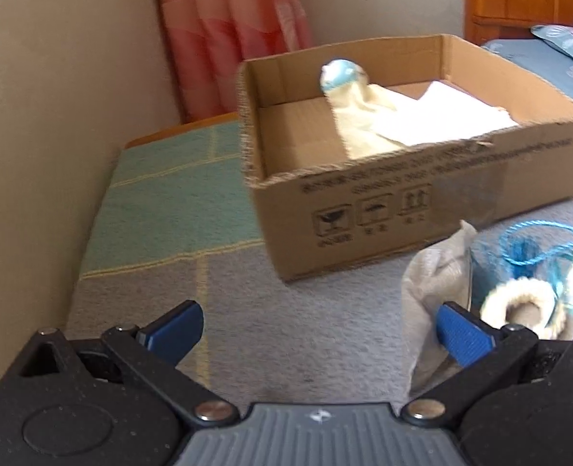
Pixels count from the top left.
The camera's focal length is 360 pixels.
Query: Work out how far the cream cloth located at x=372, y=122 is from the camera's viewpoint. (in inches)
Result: 12.4 in or so.
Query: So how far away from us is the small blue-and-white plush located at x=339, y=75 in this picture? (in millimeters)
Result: About 333 mm from the camera.
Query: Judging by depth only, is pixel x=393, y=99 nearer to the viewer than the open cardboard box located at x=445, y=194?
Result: No
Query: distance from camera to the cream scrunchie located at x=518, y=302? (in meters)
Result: It's roughly 0.153 m from the lens.
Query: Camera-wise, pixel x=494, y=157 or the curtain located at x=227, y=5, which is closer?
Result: It looks like pixel x=494, y=157 is nearer.
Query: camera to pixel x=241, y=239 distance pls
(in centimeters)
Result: Looks like 25.6 cm.
